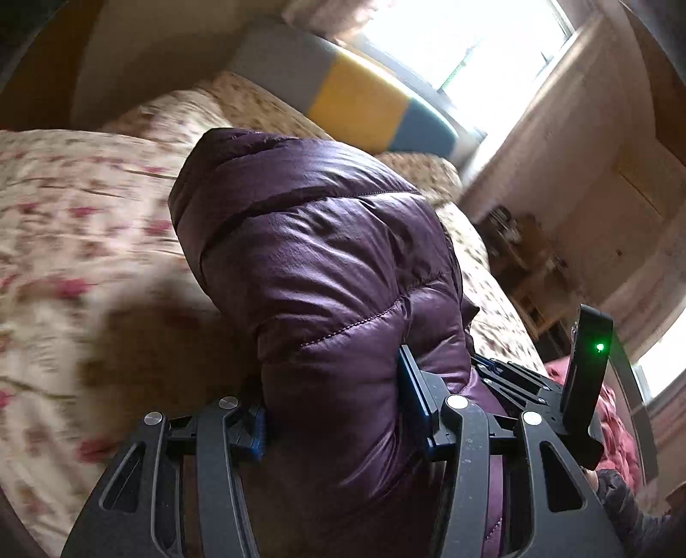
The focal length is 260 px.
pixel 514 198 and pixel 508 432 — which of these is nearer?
pixel 508 432

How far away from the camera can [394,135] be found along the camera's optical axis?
987 mm

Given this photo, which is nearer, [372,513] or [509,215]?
[372,513]

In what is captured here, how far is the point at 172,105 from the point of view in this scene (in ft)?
1.373

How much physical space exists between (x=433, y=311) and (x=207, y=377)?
0.140m

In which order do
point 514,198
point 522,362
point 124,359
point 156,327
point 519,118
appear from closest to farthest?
point 124,359
point 156,327
point 522,362
point 519,118
point 514,198

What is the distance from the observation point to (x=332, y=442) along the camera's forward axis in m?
0.076

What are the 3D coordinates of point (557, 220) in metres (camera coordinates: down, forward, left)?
(-0.572, 1.679, -1.865)

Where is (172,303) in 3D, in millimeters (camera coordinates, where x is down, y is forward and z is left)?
(12, 166, 125)

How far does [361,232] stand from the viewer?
0.105 m

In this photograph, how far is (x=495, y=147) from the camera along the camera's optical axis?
118.5 centimetres

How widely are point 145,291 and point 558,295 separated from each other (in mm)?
2229

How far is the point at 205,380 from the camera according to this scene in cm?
14.4

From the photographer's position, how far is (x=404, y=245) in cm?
12.2

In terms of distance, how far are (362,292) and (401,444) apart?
61 millimetres

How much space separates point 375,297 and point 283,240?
4.0 cm

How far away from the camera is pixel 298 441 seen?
78 millimetres

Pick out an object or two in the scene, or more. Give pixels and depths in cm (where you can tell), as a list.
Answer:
- green light (600, 347)
- floral bed quilt (64, 241)
- puffy purple quilted jacket (326, 266): 9.1 cm
- pink cloth (618, 425)
